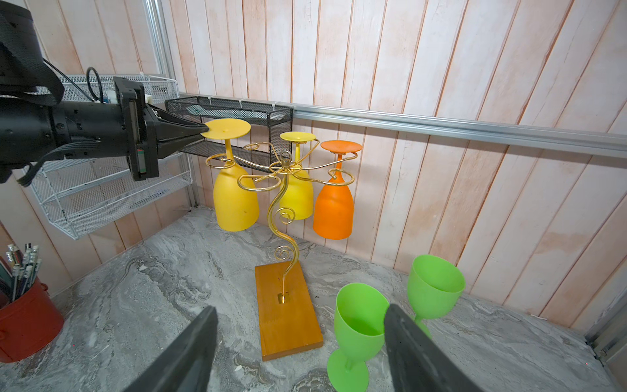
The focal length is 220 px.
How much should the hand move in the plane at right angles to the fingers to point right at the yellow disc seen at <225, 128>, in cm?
Left 11.6 cm, up 2.2 cm.

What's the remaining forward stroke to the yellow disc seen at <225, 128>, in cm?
Roughly 27.3 cm.

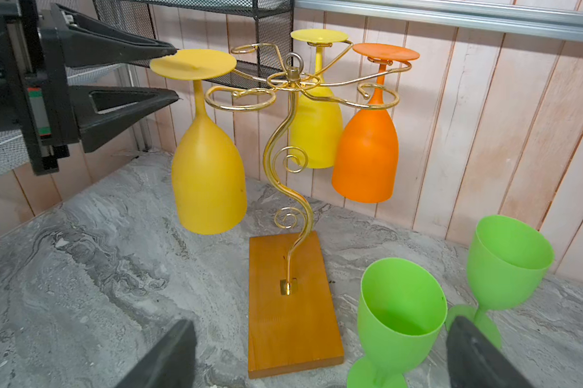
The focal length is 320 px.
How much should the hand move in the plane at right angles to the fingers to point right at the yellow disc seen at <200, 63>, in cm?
Left 11.4 cm, up 2.4 cm.

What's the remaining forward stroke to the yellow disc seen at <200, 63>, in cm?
Roughly 23.7 cm.

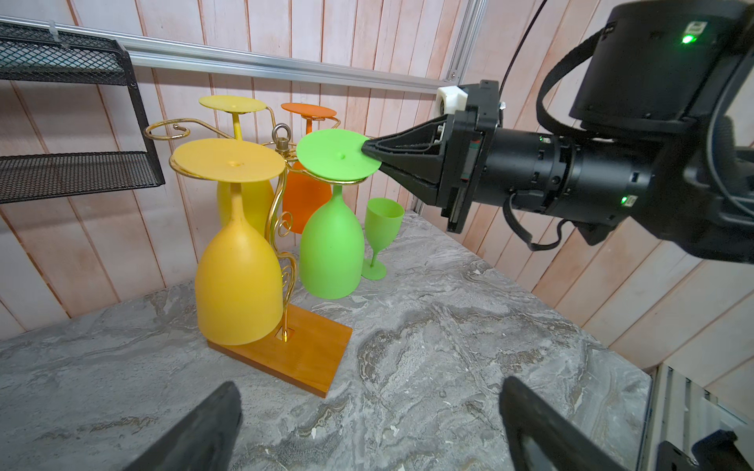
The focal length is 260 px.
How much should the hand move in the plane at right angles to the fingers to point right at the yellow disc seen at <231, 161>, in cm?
Left 10.5 cm, up 4.8 cm.

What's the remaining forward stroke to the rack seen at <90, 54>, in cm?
Roughly 22.5 cm.

